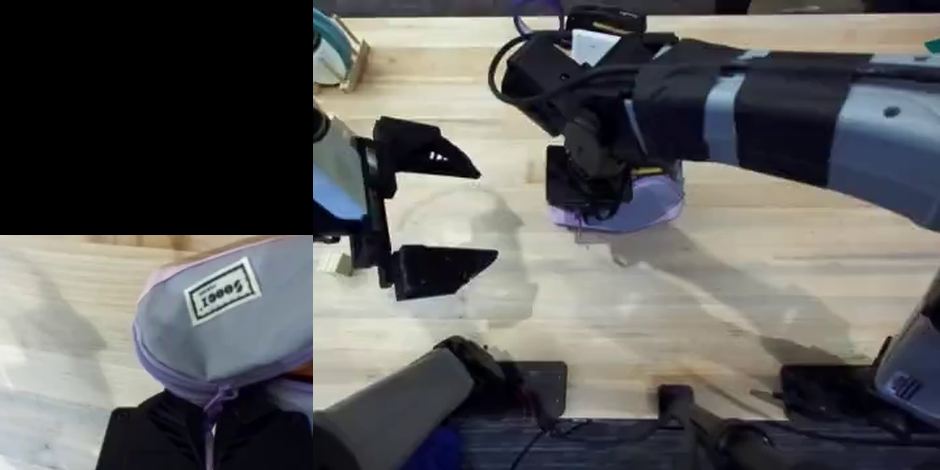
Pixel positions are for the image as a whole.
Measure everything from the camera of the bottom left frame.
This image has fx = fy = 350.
Compute the depth of the surface at (190, 348) in camera coordinates.
(A) 9.9 centimetres
(B) 5.4 centimetres
(C) 2.9 centimetres
(D) 18.2 centimetres
Answer: D
From the surface at (190, 348), how far is the surface at (158, 391)?
(A) 9.8 centimetres
(B) 6.8 centimetres
Answer: A
Checking: how far is the surface at (93, 450) from the surface at (29, 323)?
(A) 34.4 centimetres
(B) 56.2 centimetres
(C) 21.1 centimetres
(D) 12.9 centimetres
Answer: D
which is nearer, the surface at (294, 243) or the surface at (114, 401)
(A) the surface at (294, 243)
(B) the surface at (114, 401)
Answer: A
Determine whether the surface at (158, 391) is positioned farther from the camera than the surface at (93, 450).
(A) No
(B) Yes
Answer: A
Camera-to-surface at (29, 323) range?
(A) 29.8 centimetres
(B) 16.5 centimetres
Answer: A
